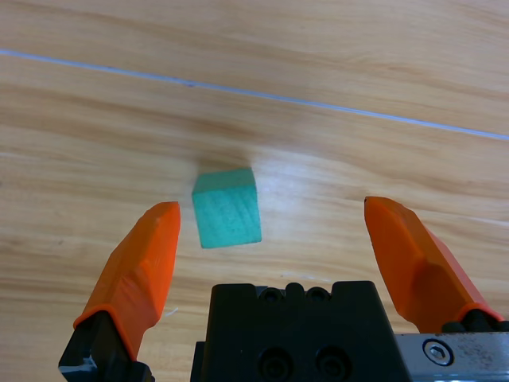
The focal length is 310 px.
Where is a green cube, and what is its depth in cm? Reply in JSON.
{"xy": [228, 208], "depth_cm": 19.7}
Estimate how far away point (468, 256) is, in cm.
27.3
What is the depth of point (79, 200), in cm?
23.0
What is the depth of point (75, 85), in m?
0.204
